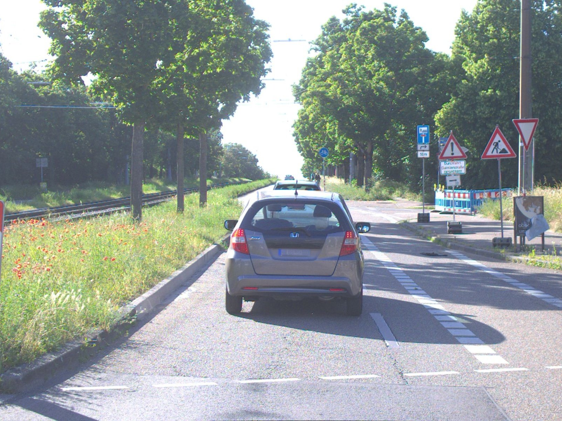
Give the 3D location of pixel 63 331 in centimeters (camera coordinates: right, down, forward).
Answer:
(-176, 97, 976)

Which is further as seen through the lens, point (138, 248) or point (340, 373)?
point (138, 248)

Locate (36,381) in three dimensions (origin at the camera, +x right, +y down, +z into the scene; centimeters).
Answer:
(-183, 128, 904)

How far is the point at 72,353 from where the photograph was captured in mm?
10191

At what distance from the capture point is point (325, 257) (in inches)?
534

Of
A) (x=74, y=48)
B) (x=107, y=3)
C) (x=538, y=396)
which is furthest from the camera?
(x=74, y=48)

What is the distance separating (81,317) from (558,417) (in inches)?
185

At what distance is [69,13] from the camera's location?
27.9 m

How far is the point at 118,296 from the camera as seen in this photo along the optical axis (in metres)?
14.6

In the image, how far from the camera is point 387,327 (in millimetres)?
13695

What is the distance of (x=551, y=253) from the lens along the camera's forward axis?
26.6 meters

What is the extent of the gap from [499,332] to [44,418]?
6.72 meters

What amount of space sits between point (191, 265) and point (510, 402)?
11.8 m

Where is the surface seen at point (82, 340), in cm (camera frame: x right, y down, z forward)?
(-178, 116, 1084)

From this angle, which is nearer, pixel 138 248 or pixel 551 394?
pixel 551 394

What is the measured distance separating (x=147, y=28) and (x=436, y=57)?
4364cm

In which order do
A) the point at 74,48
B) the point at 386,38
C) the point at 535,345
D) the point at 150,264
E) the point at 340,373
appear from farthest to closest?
the point at 386,38
the point at 74,48
the point at 150,264
the point at 535,345
the point at 340,373

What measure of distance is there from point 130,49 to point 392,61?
145ft

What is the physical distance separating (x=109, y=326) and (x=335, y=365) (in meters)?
2.41

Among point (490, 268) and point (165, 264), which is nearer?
point (165, 264)

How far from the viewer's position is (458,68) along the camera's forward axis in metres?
72.4

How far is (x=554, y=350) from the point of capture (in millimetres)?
12127

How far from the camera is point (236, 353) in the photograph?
11.4 meters
